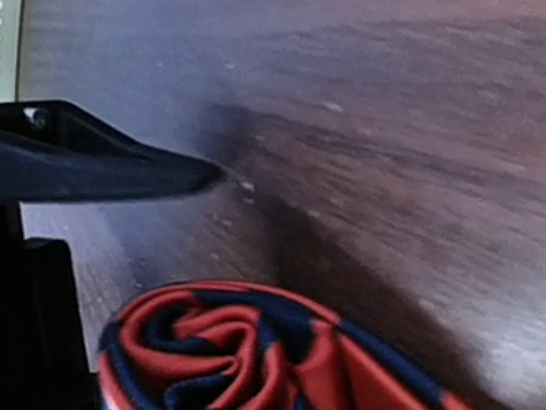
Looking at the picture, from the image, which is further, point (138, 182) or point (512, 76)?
point (138, 182)

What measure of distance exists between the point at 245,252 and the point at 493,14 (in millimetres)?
82

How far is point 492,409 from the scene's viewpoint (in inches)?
3.03

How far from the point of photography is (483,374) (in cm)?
7.8

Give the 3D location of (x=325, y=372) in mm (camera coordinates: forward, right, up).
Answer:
(91, 9, -28)

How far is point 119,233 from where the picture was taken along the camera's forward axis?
8.53 inches

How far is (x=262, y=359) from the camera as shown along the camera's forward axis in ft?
0.312

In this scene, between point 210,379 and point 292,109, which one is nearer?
point 210,379

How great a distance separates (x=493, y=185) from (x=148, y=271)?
0.463 ft

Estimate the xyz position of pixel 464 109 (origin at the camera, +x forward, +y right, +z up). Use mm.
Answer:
(79, 28, 14)

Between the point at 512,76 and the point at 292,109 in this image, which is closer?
the point at 512,76

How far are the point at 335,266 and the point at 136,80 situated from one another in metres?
0.119

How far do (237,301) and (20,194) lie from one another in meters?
0.054

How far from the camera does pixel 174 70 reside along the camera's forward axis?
6.50 inches

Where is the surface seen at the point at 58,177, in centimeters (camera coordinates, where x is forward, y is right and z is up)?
(11.6, -4.6, 0.6)

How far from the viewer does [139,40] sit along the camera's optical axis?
188 mm

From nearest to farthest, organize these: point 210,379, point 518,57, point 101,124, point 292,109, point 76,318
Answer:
point 518,57 < point 210,379 < point 292,109 < point 101,124 < point 76,318

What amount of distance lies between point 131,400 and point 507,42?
0.270 feet

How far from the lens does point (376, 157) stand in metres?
0.096

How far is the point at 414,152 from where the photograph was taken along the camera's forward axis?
0.088 m

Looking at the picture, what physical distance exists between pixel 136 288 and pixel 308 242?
0.109 meters

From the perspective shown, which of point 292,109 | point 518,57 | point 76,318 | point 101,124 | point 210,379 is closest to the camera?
point 518,57

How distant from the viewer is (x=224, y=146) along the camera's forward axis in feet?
0.462
